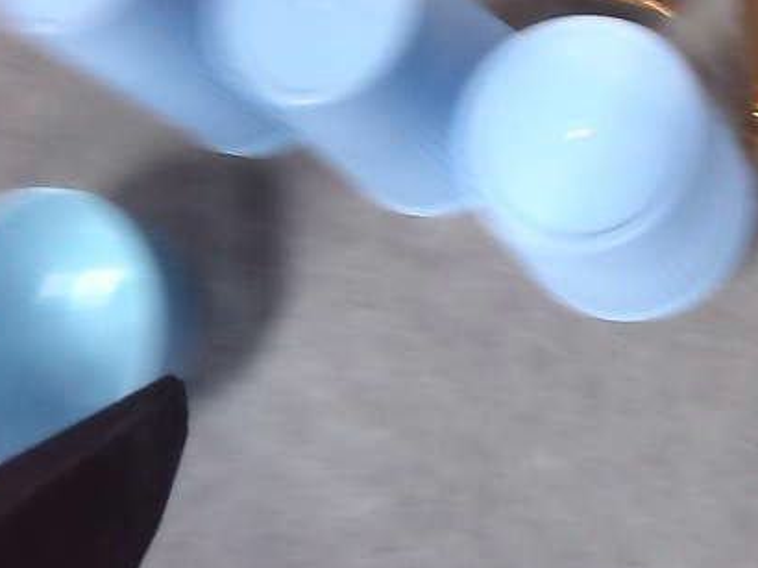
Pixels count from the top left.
To be in line with the wide blue bowl at (45, 309), the fingertips should slide 20.9 cm to the left.
Relative to my fingers, the tall ribbed blue cup at (337, 26) is on my left.
Moving straight along its axis, the tool tip reaches the level of the tall ribbed blue cup at (337, 26) after 11.1 cm.
Along where the gripper points, the separation between its tips and the wide blue bowl at (45, 309) is 24.2 cm.
